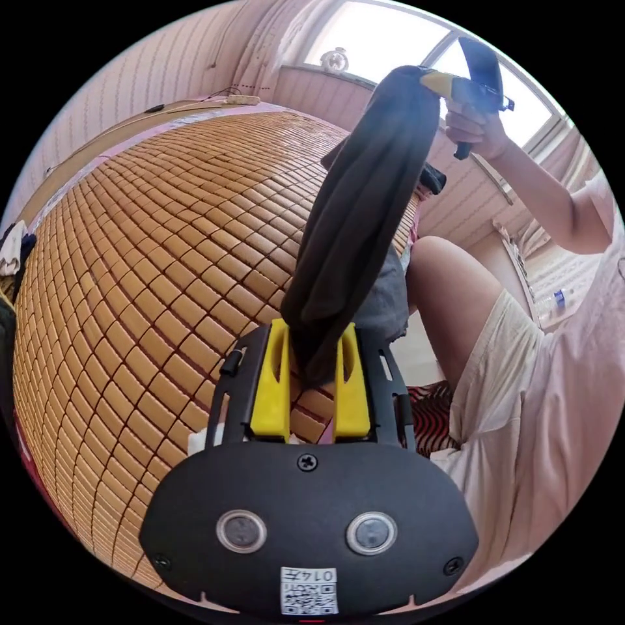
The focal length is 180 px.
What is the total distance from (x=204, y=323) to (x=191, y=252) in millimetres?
85

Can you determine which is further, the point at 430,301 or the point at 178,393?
the point at 430,301

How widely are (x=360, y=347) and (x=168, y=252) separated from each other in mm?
217

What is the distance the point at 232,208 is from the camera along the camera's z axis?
0.20 m

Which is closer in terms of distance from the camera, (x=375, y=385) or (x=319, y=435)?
(x=375, y=385)

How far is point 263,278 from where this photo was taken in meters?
0.18

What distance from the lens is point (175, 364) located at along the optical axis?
130 millimetres

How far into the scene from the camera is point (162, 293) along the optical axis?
143 millimetres

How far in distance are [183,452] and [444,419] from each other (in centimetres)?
35.6

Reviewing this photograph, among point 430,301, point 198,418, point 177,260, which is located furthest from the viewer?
point 430,301

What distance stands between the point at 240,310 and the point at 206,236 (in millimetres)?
105

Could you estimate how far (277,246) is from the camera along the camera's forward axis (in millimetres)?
205

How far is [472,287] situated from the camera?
247mm

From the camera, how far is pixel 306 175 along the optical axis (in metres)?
0.29

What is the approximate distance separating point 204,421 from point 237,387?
93mm

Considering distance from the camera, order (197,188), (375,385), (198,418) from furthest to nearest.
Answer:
(197,188) > (198,418) > (375,385)

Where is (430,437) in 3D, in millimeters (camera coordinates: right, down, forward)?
(201, 203, 243)

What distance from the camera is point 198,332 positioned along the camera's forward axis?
0.478 feet

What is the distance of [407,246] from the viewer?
342 millimetres

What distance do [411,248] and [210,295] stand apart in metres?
0.41

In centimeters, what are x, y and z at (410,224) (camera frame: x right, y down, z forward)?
(22.2, -22.1, 35.7)

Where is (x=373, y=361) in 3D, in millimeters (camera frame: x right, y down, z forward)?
(29, 20, 87)

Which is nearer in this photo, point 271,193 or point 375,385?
point 375,385
